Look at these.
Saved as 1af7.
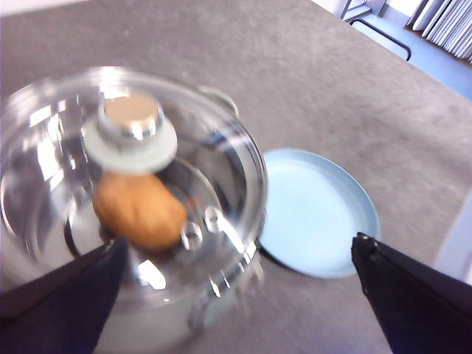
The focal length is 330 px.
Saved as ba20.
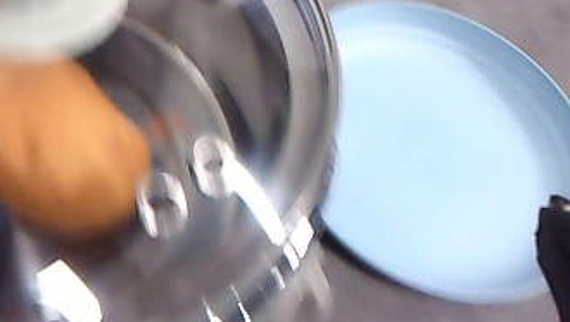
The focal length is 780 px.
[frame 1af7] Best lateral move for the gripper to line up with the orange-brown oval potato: left.
